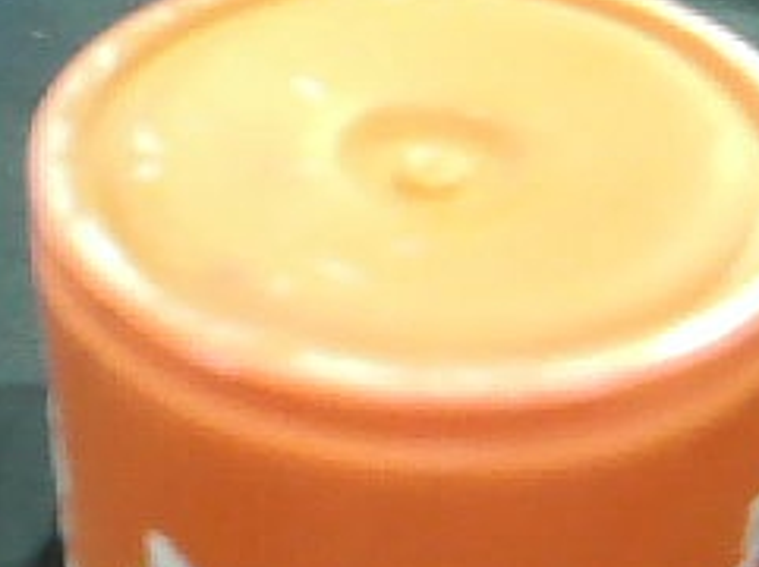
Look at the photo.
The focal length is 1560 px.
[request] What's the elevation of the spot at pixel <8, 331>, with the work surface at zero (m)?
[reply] 0.000
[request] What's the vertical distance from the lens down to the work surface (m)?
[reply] 0.317
